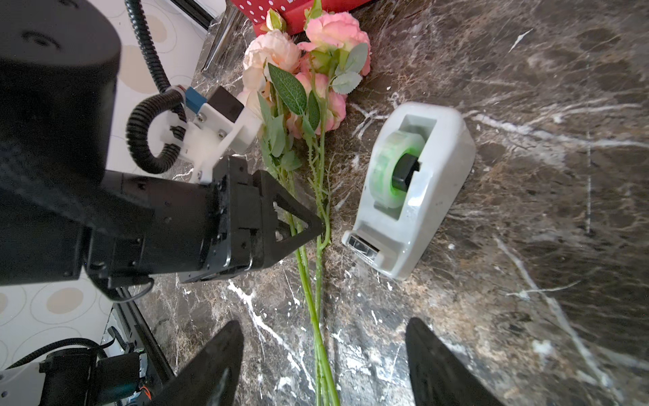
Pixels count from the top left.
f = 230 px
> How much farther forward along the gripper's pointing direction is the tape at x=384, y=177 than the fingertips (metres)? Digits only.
0.076
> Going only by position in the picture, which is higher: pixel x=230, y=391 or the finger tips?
the finger tips
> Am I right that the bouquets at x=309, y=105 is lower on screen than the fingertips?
no
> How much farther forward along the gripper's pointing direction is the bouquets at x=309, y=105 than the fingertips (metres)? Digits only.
0.170
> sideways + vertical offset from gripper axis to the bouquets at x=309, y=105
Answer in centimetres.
1.5 left, 6.7 up
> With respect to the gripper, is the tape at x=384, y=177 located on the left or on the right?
right
